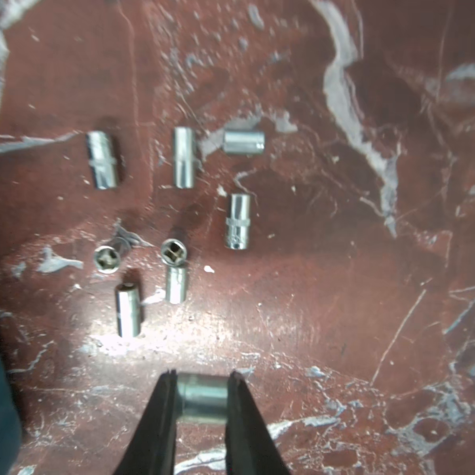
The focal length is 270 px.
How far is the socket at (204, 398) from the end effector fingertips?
0.006 m
